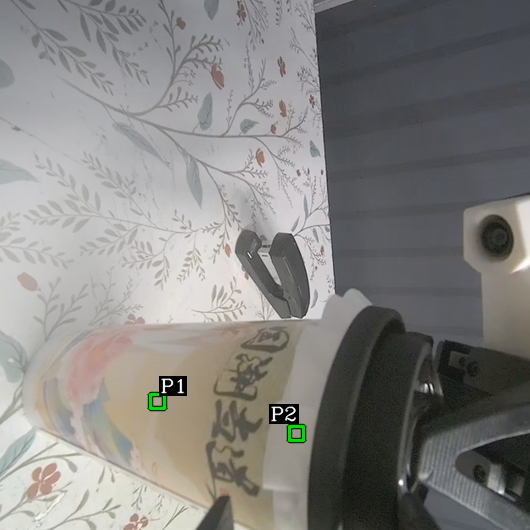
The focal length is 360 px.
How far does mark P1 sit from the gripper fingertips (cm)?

about 6.3 cm

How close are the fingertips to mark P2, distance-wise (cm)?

about 2.1 cm

